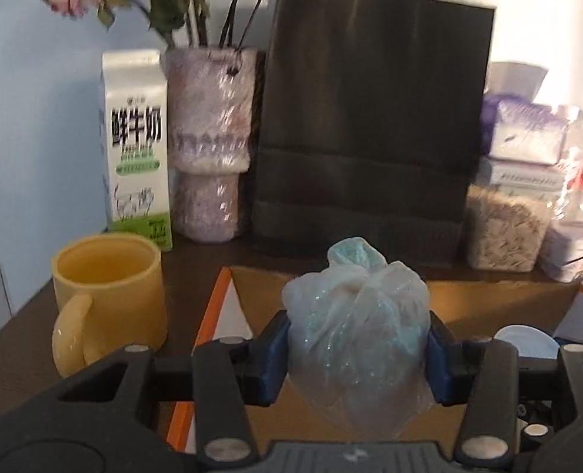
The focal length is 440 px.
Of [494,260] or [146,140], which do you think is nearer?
[146,140]

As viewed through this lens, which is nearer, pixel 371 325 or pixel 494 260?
pixel 371 325

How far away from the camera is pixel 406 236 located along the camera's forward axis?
0.516 meters

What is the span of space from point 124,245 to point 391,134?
30.8cm

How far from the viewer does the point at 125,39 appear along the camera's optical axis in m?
0.567

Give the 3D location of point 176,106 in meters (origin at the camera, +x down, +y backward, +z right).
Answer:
(-0.146, -0.477, -0.134)

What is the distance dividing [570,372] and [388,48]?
0.446 meters

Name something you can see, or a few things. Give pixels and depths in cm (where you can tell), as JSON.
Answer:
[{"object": "knotted clear plastic bag", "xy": [357, 338]}, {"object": "grain jar", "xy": [505, 227], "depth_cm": 49.5}, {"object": "black paper bag", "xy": [372, 127], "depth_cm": 48.0}, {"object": "milk carton", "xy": [136, 151], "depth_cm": 45.9}, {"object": "open cardboard box", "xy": [507, 296], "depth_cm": 35.2}, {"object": "lid", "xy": [522, 340]}]

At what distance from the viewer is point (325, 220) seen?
523 mm

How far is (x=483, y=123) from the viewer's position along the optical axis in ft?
1.481

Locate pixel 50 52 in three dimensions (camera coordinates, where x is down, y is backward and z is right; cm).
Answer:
(-28.2, -58.4, -39.7)

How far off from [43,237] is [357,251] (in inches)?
29.17

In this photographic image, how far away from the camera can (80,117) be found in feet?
2.034

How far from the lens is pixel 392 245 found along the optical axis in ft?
1.715

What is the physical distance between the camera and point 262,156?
19.84 inches

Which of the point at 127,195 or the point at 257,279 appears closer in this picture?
the point at 257,279

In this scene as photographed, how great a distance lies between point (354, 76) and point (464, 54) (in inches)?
5.00

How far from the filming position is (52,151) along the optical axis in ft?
2.125
